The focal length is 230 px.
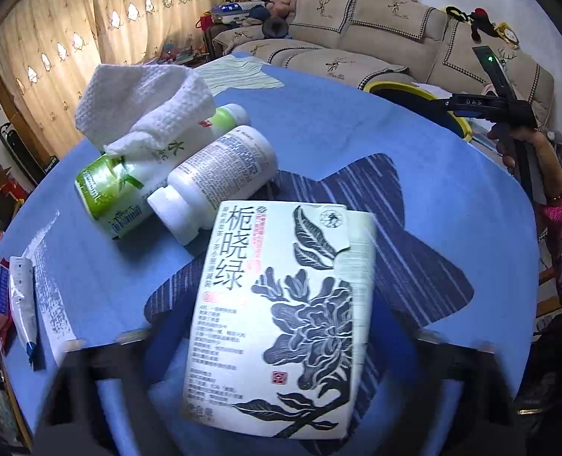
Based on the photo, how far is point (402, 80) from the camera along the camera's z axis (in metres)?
0.916

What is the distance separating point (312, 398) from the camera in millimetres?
77

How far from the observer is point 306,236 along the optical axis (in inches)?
4.47

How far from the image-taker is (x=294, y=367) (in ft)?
0.274

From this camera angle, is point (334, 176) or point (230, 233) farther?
point (334, 176)

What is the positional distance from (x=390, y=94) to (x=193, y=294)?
54.3 centimetres

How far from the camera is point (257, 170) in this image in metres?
0.144

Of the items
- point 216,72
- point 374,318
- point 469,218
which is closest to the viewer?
point 374,318

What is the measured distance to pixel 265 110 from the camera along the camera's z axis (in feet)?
0.802

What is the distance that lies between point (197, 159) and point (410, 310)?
0.159 m

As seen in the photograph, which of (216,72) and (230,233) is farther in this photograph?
(216,72)

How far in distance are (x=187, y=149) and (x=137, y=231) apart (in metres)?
0.077

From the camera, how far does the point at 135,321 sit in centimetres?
11.8

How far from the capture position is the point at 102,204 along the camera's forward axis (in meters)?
0.113

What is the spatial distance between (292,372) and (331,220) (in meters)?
0.076

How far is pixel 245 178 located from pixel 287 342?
0.320 ft

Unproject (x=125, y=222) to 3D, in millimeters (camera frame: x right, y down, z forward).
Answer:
(-106, -4, 132)

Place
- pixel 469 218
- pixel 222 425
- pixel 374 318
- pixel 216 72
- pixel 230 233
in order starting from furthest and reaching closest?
1. pixel 216 72
2. pixel 469 218
3. pixel 230 233
4. pixel 374 318
5. pixel 222 425

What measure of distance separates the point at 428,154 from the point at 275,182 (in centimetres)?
16.4

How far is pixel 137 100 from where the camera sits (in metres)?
0.121

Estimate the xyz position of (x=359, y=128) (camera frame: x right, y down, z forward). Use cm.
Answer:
(8.3, -10.5, 21.7)

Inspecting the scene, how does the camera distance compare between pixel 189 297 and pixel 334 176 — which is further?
pixel 334 176

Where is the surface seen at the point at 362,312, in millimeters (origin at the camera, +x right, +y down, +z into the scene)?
(37, 38, 94)
